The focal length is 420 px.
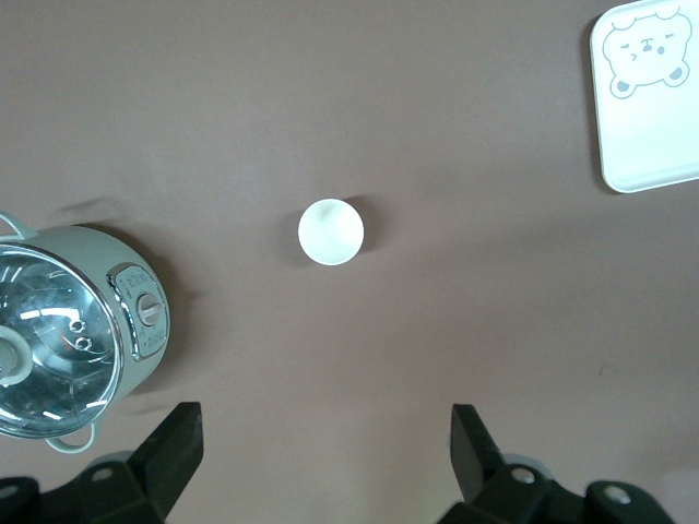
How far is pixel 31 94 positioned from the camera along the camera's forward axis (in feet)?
1.818

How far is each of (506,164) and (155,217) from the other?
1.565 ft

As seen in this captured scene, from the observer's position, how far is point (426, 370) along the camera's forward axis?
613 mm

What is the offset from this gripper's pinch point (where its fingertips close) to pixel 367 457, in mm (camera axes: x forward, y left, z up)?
(484, -33, -232)

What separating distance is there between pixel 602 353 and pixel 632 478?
0.706 feet

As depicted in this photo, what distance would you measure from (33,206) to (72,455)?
0.397m

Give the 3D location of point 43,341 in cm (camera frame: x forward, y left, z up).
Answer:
(54.1, 40.0, -9.6)

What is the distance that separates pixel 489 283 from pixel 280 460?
1.369ft

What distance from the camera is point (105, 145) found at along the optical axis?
0.564 meters

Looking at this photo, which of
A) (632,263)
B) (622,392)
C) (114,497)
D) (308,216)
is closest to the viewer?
(114,497)

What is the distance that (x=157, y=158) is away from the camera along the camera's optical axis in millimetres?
565

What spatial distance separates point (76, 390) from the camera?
1.799 ft

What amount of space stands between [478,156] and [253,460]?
0.558 metres

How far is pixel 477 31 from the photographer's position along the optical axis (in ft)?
1.690

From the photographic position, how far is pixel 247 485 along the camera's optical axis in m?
0.669

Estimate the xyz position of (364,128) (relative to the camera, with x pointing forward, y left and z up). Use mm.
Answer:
(545, -14, 179)

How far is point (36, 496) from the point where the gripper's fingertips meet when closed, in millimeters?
91

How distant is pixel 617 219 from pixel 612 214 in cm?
1.1

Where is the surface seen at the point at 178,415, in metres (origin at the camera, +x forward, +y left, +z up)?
(0.139, 0.058, -0.049)

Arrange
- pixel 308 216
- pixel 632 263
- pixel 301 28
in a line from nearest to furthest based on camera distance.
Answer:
pixel 308 216 < pixel 301 28 < pixel 632 263

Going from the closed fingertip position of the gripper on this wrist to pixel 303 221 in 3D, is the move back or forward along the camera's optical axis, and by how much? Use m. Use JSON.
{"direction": "forward", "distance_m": 0.321}

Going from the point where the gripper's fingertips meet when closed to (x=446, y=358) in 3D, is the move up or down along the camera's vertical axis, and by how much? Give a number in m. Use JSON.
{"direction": "down", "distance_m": 0.070}

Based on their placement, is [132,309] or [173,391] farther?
[173,391]

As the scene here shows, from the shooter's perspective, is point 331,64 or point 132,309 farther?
point 331,64

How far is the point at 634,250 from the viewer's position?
1.850 feet

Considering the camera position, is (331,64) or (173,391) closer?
(331,64)

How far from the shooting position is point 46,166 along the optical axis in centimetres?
57.4
